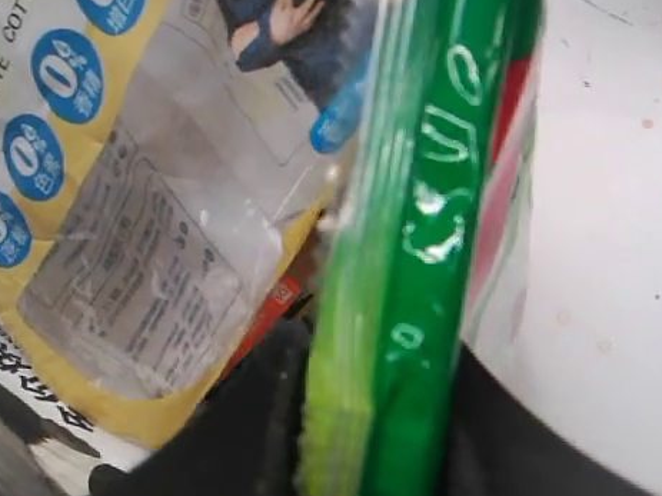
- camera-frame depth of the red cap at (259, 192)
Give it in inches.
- Can't see any red cap.
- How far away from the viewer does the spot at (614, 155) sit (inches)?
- ~14.1 inches.
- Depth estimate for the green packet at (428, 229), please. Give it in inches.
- ~3.4 inches.
